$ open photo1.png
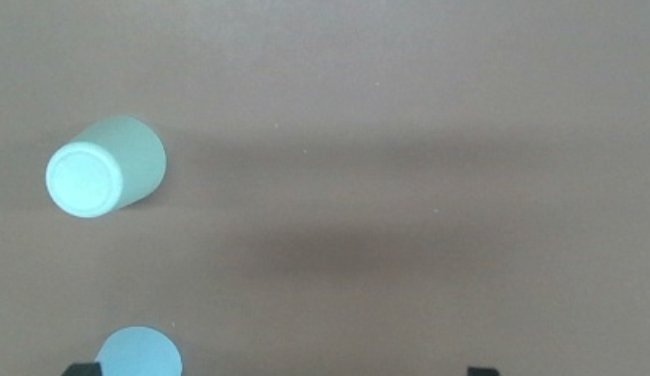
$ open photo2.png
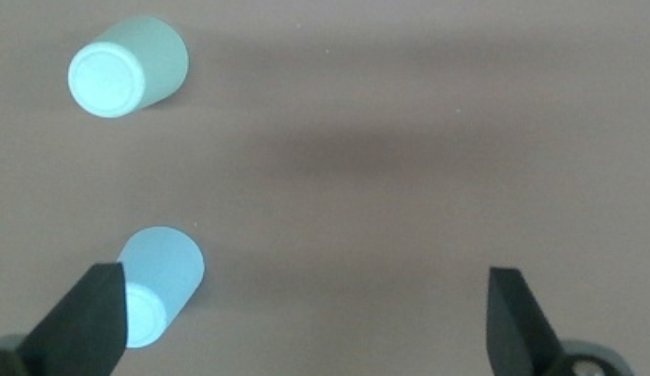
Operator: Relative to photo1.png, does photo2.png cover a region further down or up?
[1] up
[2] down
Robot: [2]
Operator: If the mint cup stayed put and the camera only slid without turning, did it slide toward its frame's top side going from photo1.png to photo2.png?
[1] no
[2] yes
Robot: [1]
